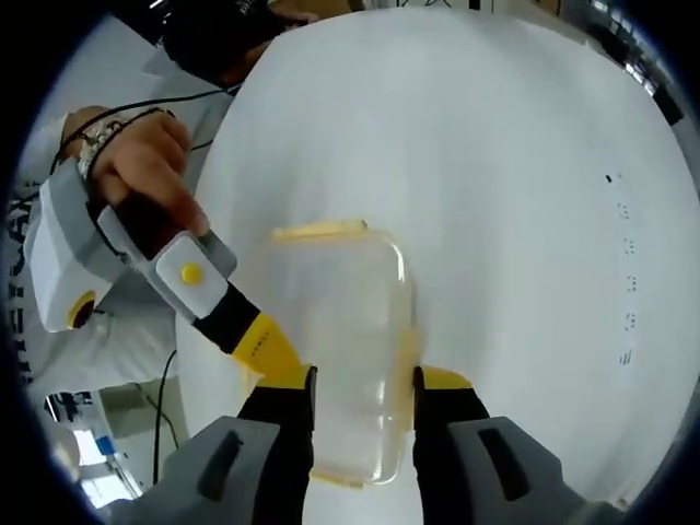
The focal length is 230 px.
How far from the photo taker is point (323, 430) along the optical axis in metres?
0.186

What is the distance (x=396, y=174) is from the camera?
20.5cm

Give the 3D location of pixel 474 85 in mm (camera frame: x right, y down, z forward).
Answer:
(144, -226, 196)

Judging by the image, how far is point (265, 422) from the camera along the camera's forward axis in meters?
0.056

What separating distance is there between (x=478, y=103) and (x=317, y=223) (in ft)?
0.762

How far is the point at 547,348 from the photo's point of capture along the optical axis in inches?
5.76

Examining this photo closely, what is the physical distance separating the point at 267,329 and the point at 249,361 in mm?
17

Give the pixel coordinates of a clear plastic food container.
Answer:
(339, 306)

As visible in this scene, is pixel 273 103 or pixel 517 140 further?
pixel 273 103

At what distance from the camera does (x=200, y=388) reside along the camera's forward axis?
237mm

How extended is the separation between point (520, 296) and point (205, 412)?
0.410 m

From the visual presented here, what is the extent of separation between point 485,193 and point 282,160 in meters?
0.222

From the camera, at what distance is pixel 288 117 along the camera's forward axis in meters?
0.257

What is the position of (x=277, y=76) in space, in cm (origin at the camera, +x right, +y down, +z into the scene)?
(-14.5, -34.2, 29.1)

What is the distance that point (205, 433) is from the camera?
0.045 meters

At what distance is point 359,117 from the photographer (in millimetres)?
226

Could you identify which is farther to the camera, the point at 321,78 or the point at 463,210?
the point at 321,78

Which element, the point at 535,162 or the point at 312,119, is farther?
the point at 312,119

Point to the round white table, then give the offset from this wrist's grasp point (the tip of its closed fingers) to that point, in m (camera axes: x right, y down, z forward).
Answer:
(492, 164), offset (0.118, -0.154, 0.054)
